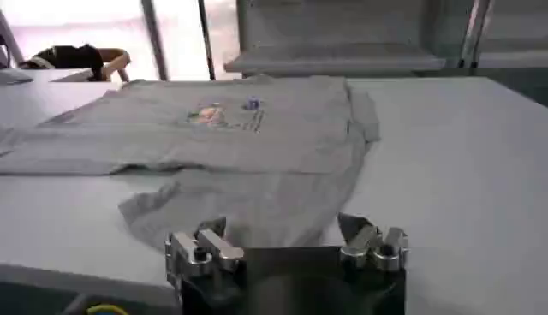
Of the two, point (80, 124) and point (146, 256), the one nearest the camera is point (146, 256).
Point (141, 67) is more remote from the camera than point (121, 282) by one hundred eighty centimetres.
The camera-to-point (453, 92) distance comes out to fifty-four centimetres.
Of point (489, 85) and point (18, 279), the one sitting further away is point (489, 85).
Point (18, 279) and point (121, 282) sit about ten centimetres from each other.
